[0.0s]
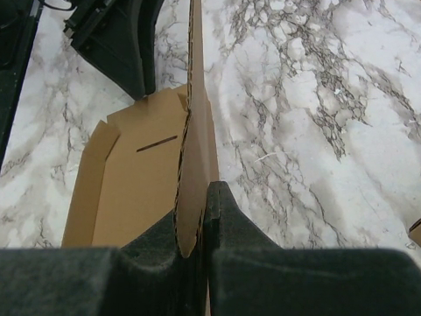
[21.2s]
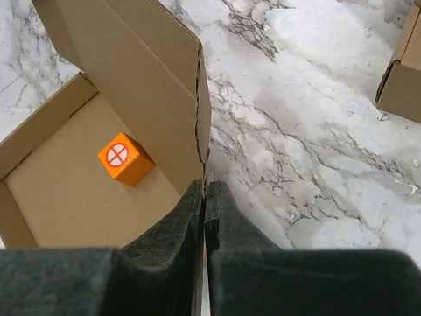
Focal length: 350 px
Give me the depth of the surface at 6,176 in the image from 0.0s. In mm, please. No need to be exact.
396 millimetres
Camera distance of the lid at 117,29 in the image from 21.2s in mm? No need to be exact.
173 millimetres
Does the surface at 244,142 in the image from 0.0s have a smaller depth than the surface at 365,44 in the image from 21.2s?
No
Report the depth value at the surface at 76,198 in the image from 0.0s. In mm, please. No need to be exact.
331 millimetres
